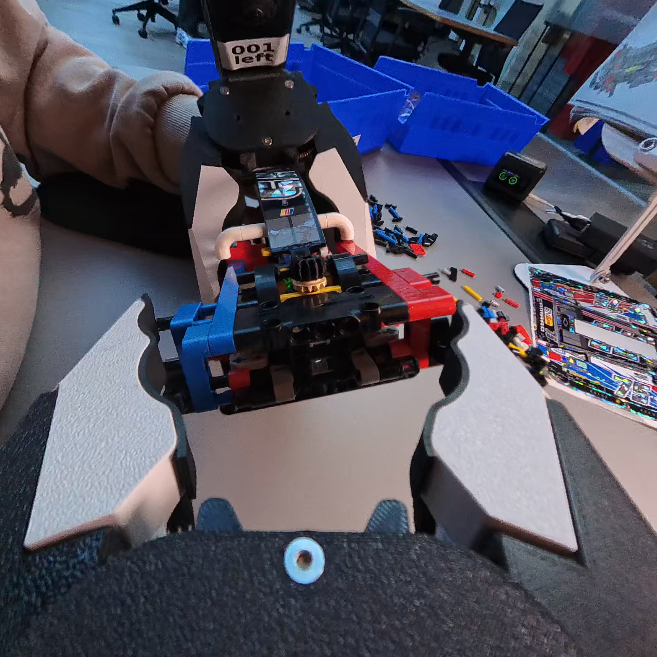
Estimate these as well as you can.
How much more remote from the camera is the point at (x=537, y=338) than the point at (x=596, y=491) (centimetres)? -> 31 centimeters
how much further is the point at (x=135, y=45) than the point at (x=143, y=95) from the cam
I need it in centimetres. -> 248 centimeters
Tell me the distance between the camera and the point at (x=411, y=265). I need it in centimetres. -> 40 centimeters
How far off is the point at (x=243, y=117) from whoever took this picture (centimetres)? -> 20 centimeters
What's the spatial distance between the point at (x=596, y=491) and the point at (x=132, y=542) (centimetres)? -> 9 centimeters
From this vantage point, how far off is the point at (x=132, y=542) (centimetres)? -> 6 centimeters
Now find how far the point at (x=411, y=265) is from the point at (x=143, y=95). I need it in centimetres. -> 30 centimeters
Can you estimate how far the point at (x=135, y=45) is from the point at (x=243, y=117) (centimetres)? -> 376 centimeters
